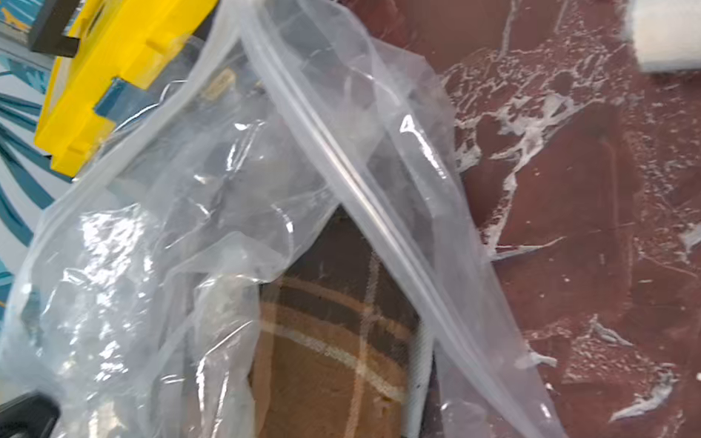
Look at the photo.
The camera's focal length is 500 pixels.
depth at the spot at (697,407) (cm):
21.1
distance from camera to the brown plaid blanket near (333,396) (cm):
31.2
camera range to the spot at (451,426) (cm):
30.3
